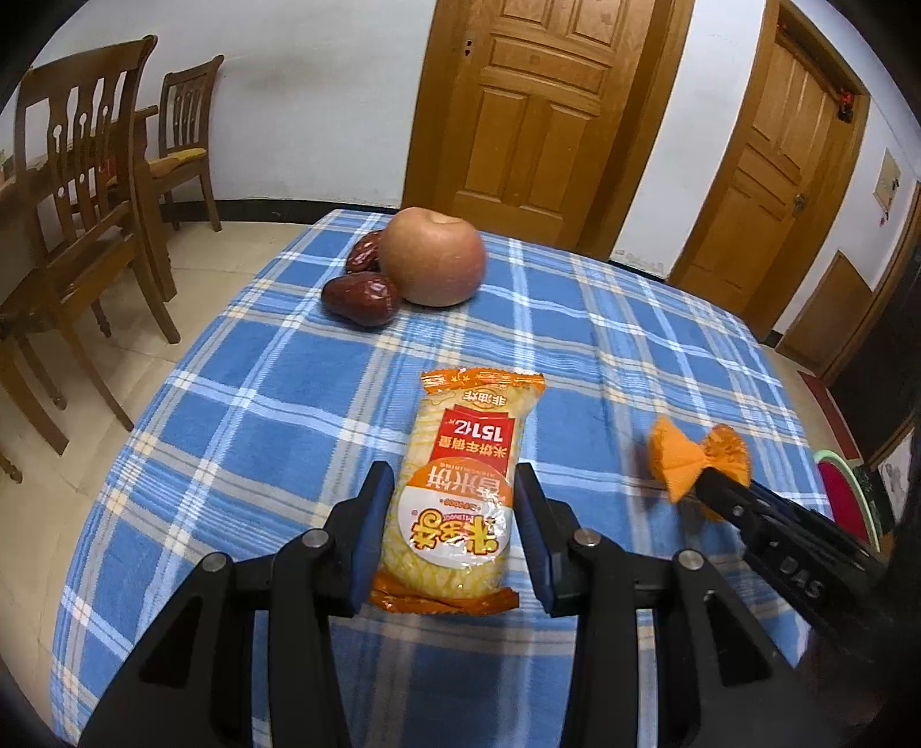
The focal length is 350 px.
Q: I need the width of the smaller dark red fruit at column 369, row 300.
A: 3.2 centimetres
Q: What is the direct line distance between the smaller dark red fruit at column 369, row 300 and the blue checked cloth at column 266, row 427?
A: 9.6 centimetres
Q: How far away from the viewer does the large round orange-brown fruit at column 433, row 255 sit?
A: 20.9 centimetres
